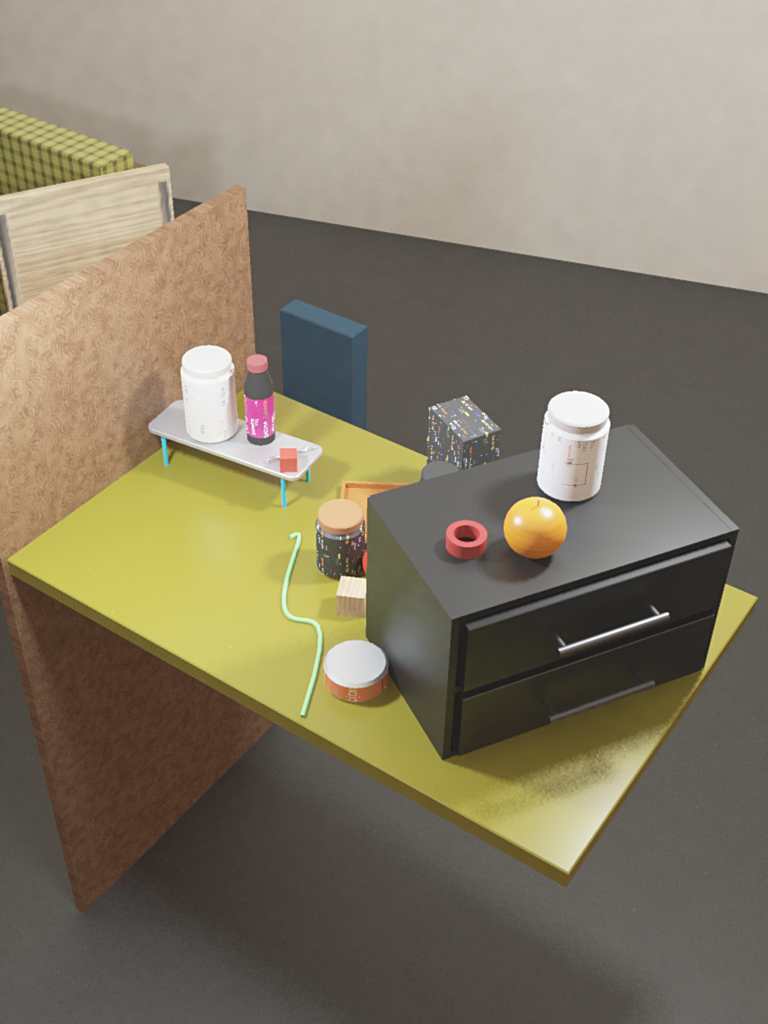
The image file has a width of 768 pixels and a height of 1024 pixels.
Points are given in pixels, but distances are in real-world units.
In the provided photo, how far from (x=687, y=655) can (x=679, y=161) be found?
2785 mm

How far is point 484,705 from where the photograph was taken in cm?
156.1

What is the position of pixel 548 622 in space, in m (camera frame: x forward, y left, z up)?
(1.515, -0.193, -0.129)

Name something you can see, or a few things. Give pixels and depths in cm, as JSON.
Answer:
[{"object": "jar", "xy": [573, 446], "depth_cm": 155.8}]

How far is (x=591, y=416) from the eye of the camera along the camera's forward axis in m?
1.555

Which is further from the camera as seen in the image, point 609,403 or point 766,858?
point 609,403

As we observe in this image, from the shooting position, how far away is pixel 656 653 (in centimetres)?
165.1

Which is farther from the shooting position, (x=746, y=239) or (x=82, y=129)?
(x=82, y=129)

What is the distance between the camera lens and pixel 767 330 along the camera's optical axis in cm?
409.6

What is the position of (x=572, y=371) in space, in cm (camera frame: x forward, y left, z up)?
(390.0, -56.8, 42.3)

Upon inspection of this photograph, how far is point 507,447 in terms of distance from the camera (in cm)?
360.3

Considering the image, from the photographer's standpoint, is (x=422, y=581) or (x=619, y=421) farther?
(x=619, y=421)

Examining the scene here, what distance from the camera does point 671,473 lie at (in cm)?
166.7

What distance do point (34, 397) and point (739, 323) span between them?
2865 millimetres

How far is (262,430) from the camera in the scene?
1.971m

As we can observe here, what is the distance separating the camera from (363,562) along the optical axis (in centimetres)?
183.8

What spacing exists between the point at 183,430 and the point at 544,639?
0.752m

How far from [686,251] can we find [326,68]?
132.9cm
